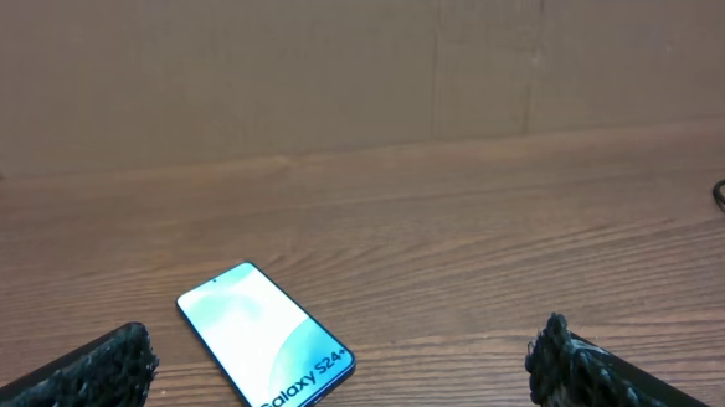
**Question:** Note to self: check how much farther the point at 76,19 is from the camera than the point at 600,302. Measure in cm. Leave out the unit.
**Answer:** 16.7

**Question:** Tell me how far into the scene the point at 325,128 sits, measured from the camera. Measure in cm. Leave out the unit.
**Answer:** 59.6

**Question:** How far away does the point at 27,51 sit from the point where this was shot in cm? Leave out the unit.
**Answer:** 50.5

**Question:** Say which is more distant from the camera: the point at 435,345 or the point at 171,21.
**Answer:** point at 171,21

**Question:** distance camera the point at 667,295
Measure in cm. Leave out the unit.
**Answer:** 32.7

